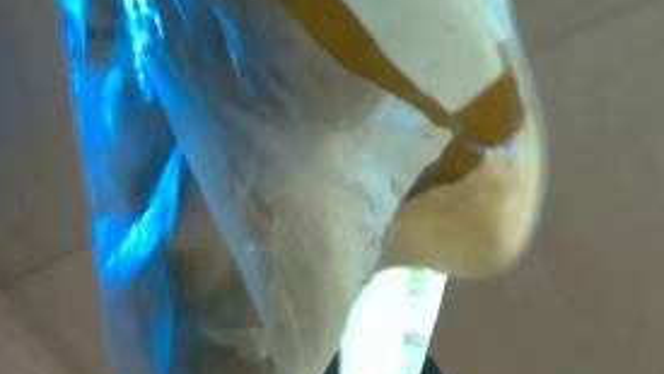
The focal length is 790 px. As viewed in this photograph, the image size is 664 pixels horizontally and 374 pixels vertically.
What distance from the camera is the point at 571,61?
301 millimetres

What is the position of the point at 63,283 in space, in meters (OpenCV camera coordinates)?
(-0.128, 0.045, 0.395)

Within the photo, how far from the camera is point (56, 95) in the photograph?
0.336 meters

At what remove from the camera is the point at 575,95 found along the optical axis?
1.013 ft

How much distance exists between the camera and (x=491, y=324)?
1.244 feet

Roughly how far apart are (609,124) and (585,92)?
18 mm

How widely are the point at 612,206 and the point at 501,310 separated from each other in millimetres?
75

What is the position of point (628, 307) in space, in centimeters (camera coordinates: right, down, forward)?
(13.9, 5.6, 36.4)

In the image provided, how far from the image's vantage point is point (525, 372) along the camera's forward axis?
39.4 centimetres

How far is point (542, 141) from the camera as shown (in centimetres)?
32.2

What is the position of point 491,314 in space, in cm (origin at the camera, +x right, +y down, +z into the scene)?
(7.6, 6.0, 37.6)

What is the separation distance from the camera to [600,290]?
36.1cm

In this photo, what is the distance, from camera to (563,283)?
0.361m

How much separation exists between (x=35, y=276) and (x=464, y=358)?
8.30 inches

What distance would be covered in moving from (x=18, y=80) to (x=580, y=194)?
243mm

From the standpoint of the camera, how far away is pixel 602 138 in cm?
31.8
